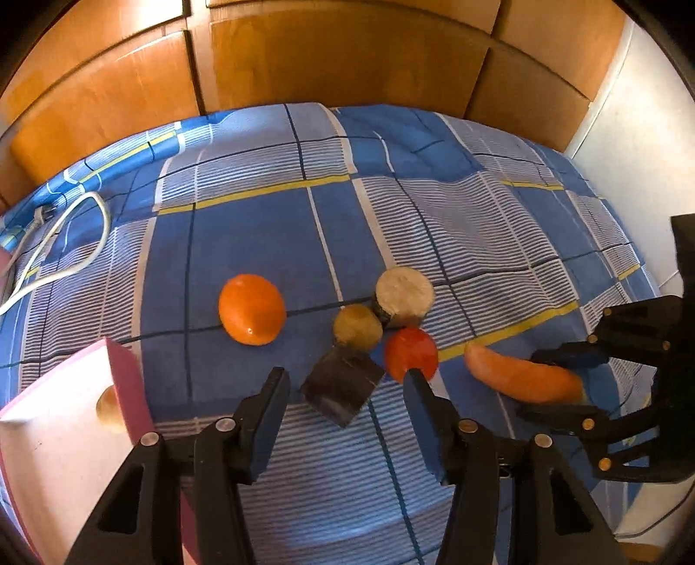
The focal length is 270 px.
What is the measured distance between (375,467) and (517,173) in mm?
351

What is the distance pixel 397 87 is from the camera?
266mm

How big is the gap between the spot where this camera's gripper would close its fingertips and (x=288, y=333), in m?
0.04

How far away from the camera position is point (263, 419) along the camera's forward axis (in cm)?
8.0

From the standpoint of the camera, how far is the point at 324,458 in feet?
0.38

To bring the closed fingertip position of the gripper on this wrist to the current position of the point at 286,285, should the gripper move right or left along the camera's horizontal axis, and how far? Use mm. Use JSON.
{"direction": "left", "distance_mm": 36}

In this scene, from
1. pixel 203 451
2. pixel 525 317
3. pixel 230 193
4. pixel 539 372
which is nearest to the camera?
pixel 203 451

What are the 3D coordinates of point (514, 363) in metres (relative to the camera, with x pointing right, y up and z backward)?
(0.099, -0.035, -0.131)

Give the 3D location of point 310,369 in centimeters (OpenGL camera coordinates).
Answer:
(-1.9, -3.5, -13.8)

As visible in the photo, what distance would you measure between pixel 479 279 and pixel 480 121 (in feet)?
1.18

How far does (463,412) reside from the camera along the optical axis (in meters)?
0.13

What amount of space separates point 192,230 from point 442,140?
0.26m

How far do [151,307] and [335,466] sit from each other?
0.14 metres

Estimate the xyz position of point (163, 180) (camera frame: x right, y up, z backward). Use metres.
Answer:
(-0.167, 0.112, -0.183)

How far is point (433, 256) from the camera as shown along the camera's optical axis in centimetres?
18.2

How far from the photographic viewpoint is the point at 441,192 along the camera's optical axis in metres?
0.21

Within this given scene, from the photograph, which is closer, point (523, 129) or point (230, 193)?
point (230, 193)

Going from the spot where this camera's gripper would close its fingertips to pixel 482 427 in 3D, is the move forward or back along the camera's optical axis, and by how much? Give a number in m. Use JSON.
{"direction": "back", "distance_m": 0.057}

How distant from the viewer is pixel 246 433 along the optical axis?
7.2 centimetres

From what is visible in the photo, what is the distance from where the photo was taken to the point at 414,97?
0.931 feet

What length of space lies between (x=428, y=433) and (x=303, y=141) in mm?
238

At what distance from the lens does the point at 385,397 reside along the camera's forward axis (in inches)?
5.34

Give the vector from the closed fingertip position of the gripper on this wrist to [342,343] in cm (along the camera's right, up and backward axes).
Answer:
(-0.1, 1.4, -0.3)

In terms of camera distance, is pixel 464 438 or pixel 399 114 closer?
pixel 464 438

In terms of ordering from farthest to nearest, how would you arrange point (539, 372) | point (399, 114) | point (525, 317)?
point (399, 114) → point (525, 317) → point (539, 372)

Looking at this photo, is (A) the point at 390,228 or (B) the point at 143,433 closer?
(B) the point at 143,433

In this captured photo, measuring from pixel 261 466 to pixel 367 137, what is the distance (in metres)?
0.26
